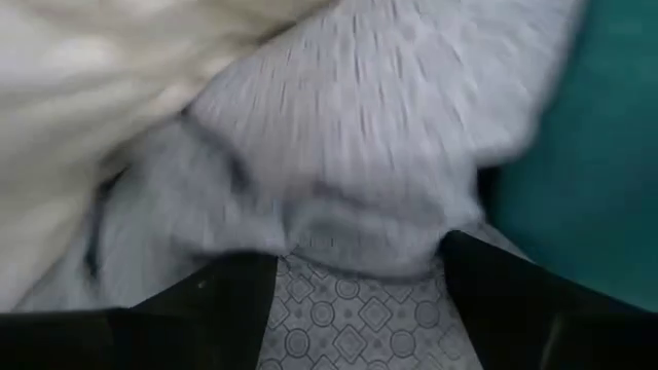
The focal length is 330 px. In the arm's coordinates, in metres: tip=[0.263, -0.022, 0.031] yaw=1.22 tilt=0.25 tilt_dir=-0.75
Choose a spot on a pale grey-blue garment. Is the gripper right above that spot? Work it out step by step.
Pale grey-blue garment: at (359, 206)
Spot straight below the gripper: (366, 242)
Gap right in the image ~ -0.003 m
Gap up in the image ~ 0.021 m
Image right, in the arm's axes = (cos(yaw), sin(yaw)) = (cos(1.22), sin(1.22)) = (0.344, 0.939)
Image up, in the arm's axes = (-sin(yaw), cos(yaw)) = (-0.939, 0.344)
Move = gap right * image right + gap up * image up = -0.003 * (0.344, 0.939) + 0.021 * (-0.939, 0.344) = (-0.021, 0.004) m
Target = tip + move = (0.263, -0.022) + (-0.021, 0.004) = (0.242, -0.018) m
Length of the move = sqrt((-0.021)**2 + 0.004**2) = 0.021 m
Lined up (within 0.02 m)? 0.021 >= 0.02, so no
